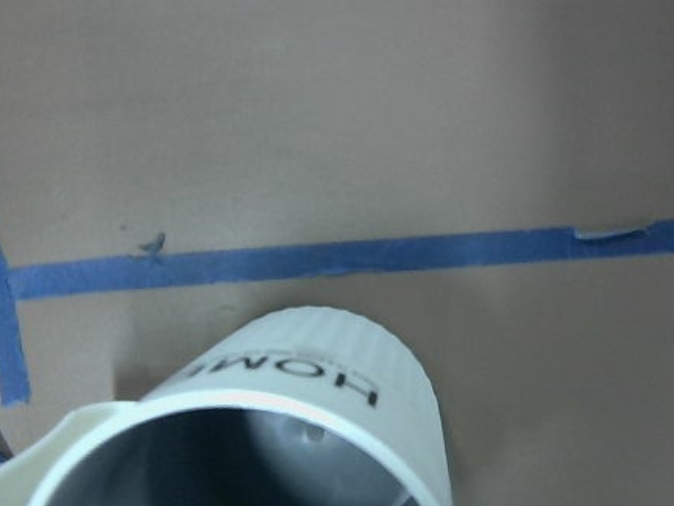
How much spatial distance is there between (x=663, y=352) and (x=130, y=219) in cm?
16.4

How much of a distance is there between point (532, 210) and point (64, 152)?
13.8 centimetres

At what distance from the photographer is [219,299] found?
0.729 feet

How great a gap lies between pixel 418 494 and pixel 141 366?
127mm

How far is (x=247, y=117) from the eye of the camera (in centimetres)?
21.5

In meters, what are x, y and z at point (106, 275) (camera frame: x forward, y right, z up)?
(0.226, -0.069, -0.007)

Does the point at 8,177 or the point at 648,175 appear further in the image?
the point at 8,177

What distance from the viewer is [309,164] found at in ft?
0.703

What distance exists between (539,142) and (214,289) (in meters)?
0.105

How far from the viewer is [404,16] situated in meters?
0.206

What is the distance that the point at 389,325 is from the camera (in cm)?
21.6

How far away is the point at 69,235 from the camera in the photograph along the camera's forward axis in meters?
0.225

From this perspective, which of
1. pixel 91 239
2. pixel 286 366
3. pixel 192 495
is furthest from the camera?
pixel 91 239

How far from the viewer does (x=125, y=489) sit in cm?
17.0

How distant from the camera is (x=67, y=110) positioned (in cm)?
22.1

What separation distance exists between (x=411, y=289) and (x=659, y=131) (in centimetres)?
8.4

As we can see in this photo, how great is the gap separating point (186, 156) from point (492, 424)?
12.2cm

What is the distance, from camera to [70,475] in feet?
0.452

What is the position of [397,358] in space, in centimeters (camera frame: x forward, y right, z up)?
(19.1, 1.6, -2.8)

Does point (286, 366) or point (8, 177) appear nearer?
point (286, 366)

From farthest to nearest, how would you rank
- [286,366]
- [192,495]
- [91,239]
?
[91,239], [192,495], [286,366]

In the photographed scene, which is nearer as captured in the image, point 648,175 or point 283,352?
point 283,352

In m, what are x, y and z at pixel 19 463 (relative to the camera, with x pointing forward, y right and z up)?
(0.163, -0.070, -0.047)
